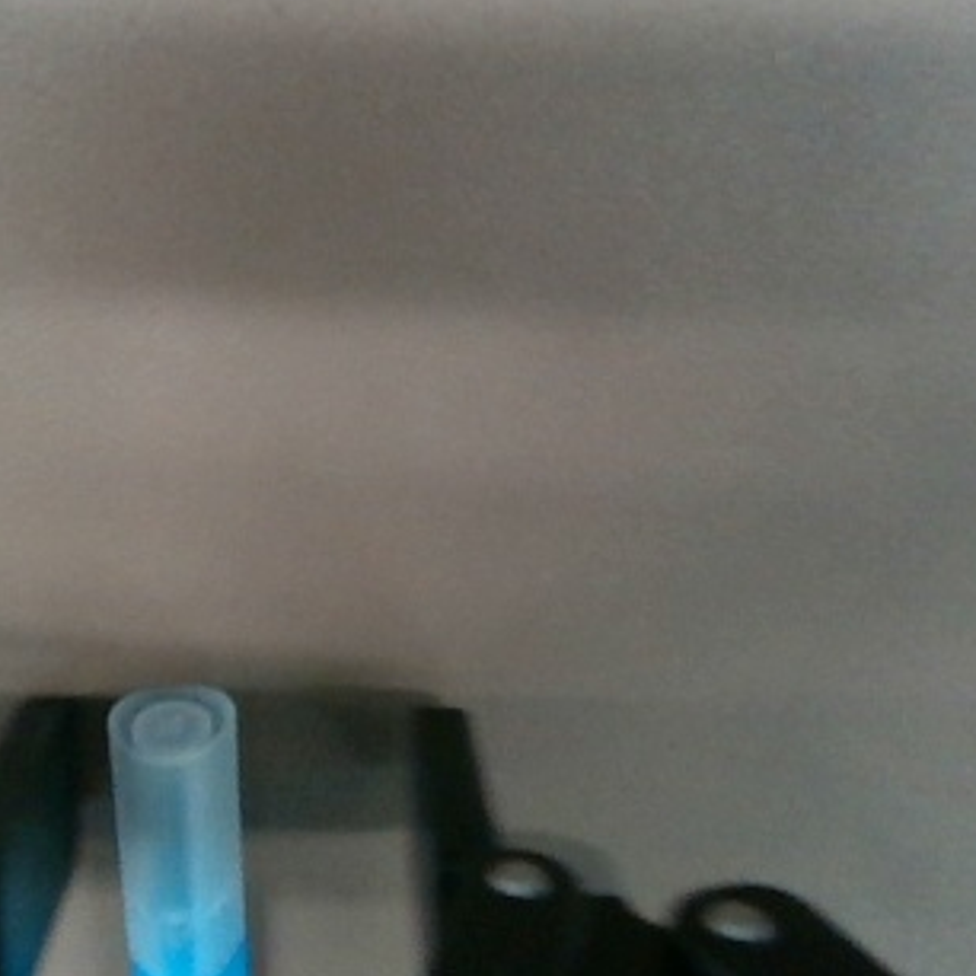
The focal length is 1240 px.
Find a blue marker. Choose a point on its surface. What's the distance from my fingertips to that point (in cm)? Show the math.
Where the fingertips would meet: pixel (254, 779), depth ≈ 16.4 cm
Blue marker: pixel (180, 964), depth ≈ 15.5 cm
Forward = object depth - fingertip depth = 15.5 - 16.4 = -0.9 cm
Right of the fingertips ≈ -0.9 cm
Down from the fingertips ≈ 2.0 cm
Distance = √(forward² + right² + down²) = √((-0.9)² + (-0.9)² + 2.0²) = 2.4 cm
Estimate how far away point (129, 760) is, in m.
0.144
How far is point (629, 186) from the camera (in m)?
0.136
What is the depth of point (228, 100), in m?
0.131
